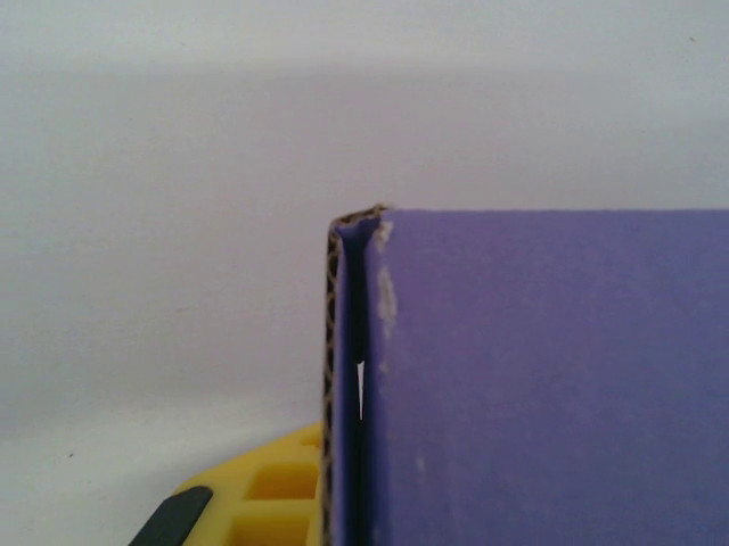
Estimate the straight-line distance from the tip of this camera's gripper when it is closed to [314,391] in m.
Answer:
0.088

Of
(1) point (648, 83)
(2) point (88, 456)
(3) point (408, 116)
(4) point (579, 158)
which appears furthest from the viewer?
(1) point (648, 83)

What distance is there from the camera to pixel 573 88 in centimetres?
26.2

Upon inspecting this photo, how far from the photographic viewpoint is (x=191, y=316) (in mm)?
170

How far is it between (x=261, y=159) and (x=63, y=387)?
114 mm

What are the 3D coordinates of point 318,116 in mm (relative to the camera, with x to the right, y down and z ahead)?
(-19, -72, 206)

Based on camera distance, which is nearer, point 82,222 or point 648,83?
point 82,222

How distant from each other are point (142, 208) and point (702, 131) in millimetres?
338

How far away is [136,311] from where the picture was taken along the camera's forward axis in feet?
0.539

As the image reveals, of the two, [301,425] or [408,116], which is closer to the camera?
[301,425]

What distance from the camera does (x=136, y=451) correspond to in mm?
154

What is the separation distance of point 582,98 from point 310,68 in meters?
0.164

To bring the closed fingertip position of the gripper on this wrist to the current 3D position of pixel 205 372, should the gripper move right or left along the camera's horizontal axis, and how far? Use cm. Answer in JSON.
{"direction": "left", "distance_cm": 6.0}

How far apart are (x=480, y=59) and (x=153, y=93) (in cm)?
16.9

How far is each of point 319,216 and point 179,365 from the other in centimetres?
8.2

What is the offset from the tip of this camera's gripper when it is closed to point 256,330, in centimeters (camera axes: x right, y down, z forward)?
(-4.3, -1.2, 8.3)

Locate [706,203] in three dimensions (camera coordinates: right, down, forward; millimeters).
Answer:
(216, -44, 276)

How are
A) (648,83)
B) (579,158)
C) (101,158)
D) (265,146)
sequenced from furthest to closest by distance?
(648,83) > (579,158) > (265,146) > (101,158)

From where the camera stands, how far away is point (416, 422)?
5.4 centimetres

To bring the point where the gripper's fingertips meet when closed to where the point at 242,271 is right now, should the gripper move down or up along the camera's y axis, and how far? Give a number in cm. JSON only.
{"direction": "up", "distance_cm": 3.5}

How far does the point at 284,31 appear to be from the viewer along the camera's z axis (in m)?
0.211

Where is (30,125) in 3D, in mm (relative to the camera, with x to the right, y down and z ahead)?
(-125, -56, 167)

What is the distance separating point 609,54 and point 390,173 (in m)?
0.184

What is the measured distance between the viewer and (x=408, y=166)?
214mm

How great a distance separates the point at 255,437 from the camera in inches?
6.57

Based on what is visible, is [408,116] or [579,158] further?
[579,158]

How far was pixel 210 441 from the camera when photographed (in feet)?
0.532
